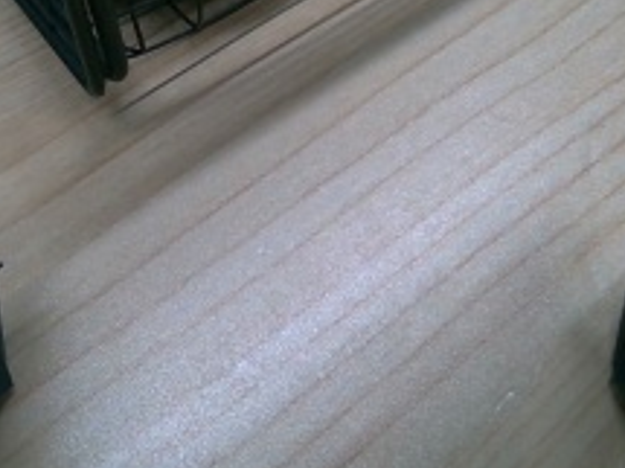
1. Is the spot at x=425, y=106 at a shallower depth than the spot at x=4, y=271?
No
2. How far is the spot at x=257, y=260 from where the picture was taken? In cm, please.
~11 centimeters
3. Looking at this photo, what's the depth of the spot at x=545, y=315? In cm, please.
~11 centimeters
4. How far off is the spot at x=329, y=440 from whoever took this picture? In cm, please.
~9 centimeters
